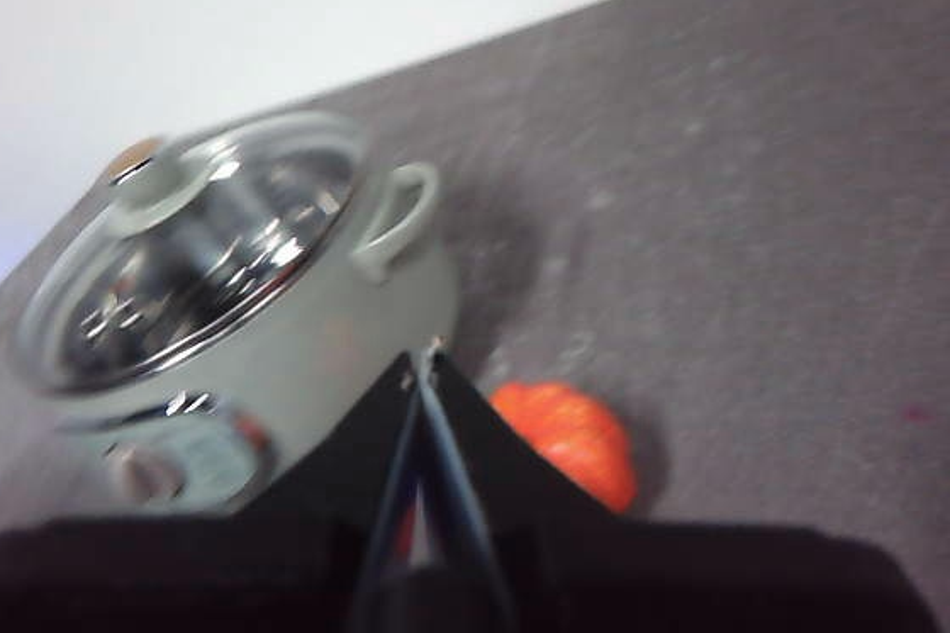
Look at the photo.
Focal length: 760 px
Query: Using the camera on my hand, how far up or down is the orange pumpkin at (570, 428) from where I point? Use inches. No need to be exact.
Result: Down: 5 inches.
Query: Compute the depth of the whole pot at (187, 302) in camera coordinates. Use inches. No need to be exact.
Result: Approx. 18 inches.
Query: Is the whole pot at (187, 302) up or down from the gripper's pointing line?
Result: Down.
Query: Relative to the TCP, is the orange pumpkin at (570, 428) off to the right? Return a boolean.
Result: True
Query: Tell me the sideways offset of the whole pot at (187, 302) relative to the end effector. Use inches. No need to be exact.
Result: Left: 5 inches.
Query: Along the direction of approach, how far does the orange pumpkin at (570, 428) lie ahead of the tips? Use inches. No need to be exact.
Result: Approx. 6 inches.
